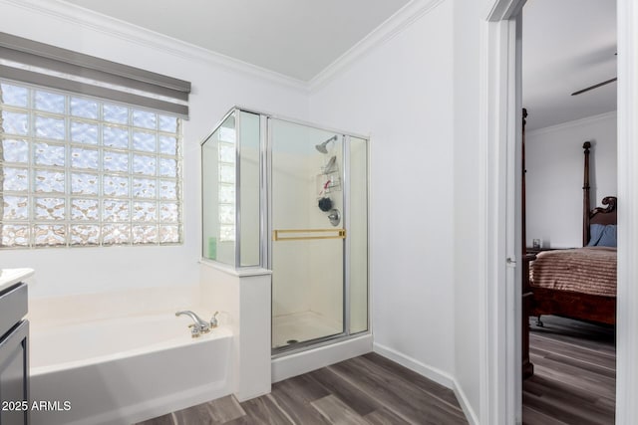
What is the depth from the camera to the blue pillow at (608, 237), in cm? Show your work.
Edge pixels: (606, 224), (606, 246)
True span across the view ≈ 24.9 cm
Apparent span = 246 − 224 = 22 px
Focal length ≈ 310 px
Depth = focal length × true span / apparent span = 310 × 24.9 / 22 = 350.9 cm
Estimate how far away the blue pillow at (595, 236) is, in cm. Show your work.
Edge pixels: (596, 223), (593, 246)
True span across the view ≈ 27.7 cm
Apparent span = √((596 − 593)² + (246 − 223)²) = 23 px
Depth = focal length × true span / apparent span = 310 × 27.7 / 23 = 373.3 cm
